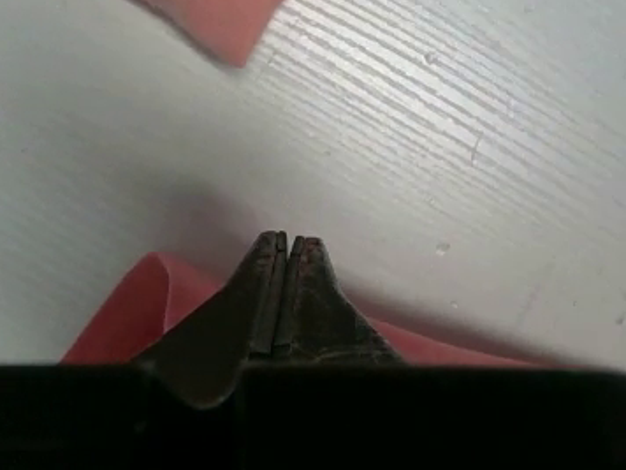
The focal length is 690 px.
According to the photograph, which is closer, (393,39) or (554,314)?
(393,39)

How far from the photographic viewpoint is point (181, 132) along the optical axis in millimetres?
211

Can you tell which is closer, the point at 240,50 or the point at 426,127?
the point at 240,50

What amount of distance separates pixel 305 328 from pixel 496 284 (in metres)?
0.149

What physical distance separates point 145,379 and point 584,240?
0.212m

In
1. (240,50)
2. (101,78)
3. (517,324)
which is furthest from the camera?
(517,324)

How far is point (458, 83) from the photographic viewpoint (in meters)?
0.215

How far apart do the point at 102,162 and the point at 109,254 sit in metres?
0.029

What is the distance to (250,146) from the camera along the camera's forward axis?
21.3cm

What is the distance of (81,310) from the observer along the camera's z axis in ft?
0.720

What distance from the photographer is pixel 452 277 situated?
8.96 inches

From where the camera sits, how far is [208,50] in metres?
0.206

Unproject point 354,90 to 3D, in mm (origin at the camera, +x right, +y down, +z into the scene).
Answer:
(13, -45, 212)

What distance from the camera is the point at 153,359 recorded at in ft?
0.274

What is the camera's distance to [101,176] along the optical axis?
211 millimetres

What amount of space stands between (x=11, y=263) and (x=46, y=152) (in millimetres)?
36

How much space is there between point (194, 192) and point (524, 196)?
0.348 feet

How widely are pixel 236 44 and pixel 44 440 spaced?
161mm

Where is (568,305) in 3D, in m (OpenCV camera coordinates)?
(0.086, 0.023, 0.233)

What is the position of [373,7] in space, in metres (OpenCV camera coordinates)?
(0.019, -0.070, 0.208)

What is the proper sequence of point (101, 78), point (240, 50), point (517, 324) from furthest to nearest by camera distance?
point (517, 324), point (101, 78), point (240, 50)

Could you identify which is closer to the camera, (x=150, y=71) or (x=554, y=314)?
(x=150, y=71)

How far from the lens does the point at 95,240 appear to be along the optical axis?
0.215 metres
